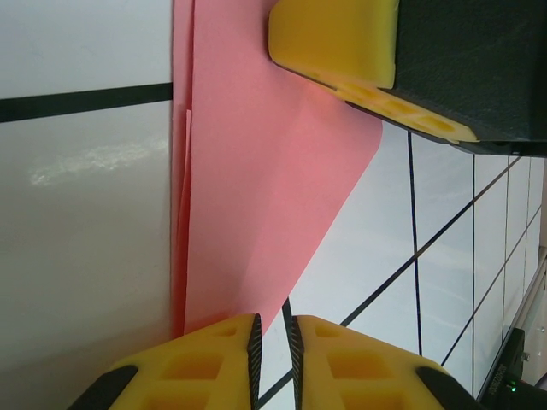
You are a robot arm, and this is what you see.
Operator: Distance of the spot at pixel (193, 277) from the lens, in centimetres? No need to be exact. Leave out the unit.
Robot: 9
Operator: Need the closer of the spot at pixel (297, 67) and the spot at pixel (36, 17) to the camera.
Robot: spot at pixel (36, 17)
Operator: Estimate the camera's range to the spot at pixel (138, 343). (in centimetres) No need to be exact. Leave out the unit.
Robot: 8
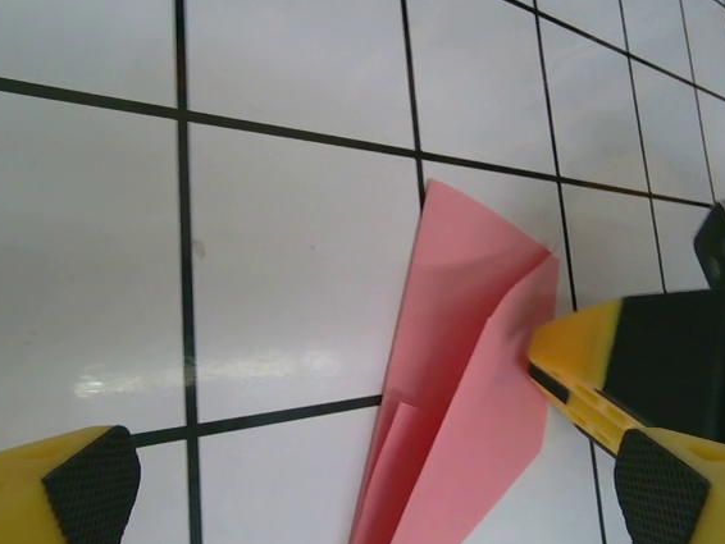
Operator: Distance of the spot at pixel (187, 49) from the lens, in centimetres? No need to be exact. Leave out the unit.
Robot: 17
Operator: Estimate the camera's range to the spot at pixel (418, 352). (in centimetres) No need to be exact. Leave out the unit.
Robot: 20
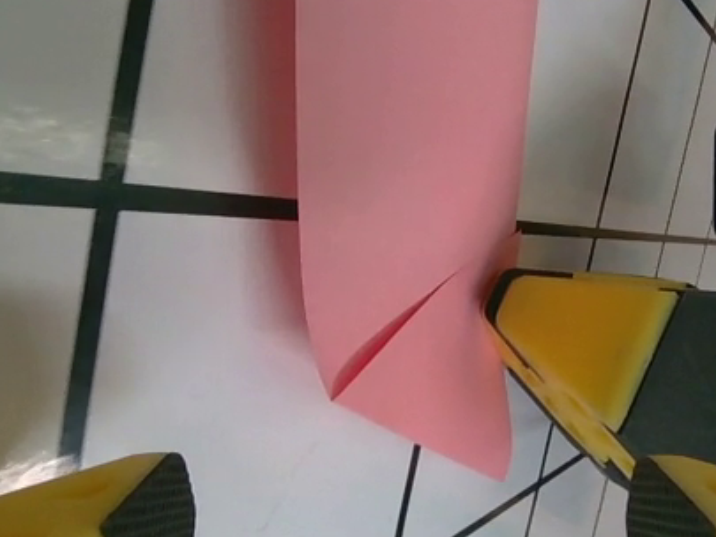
Operator: Distance of the spot at pixel (363, 370) from the lens, in centimetres? No need to be exact. Leave out the unit.
Robot: 15
Operator: Estimate the camera's range to the spot at pixel (301, 172). (in centimetres) No need to be exact. Leave out the unit.
Robot: 13
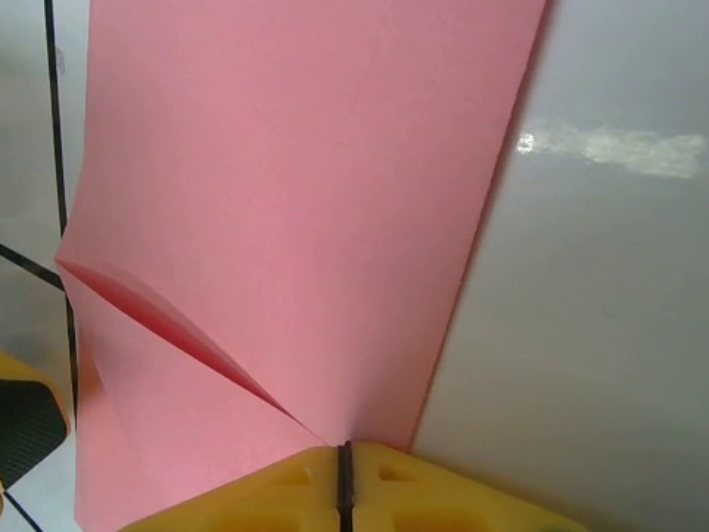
Operator: Distance of the spot at pixel (223, 149) from the lens, in centimetres? No need to be exact. Leave out the unit.
Robot: 10
Operator: Estimate the camera's range to the spot at pixel (484, 470). (in centimetres) No need to be exact. Leave out the unit.
Robot: 8
